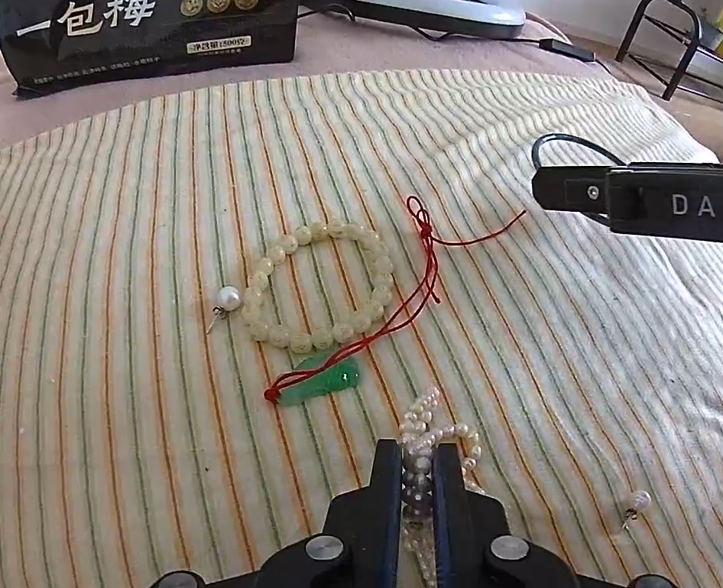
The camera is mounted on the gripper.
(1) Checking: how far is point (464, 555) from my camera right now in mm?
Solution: approximately 69 mm
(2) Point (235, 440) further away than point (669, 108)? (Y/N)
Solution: N
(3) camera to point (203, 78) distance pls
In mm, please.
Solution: approximately 297 mm
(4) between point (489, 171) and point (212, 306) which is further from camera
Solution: point (489, 171)
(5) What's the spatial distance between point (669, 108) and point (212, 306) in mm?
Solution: approximately 1758 mm
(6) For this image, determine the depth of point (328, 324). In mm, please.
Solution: approximately 169 mm
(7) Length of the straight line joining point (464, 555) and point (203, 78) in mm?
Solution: approximately 328 mm
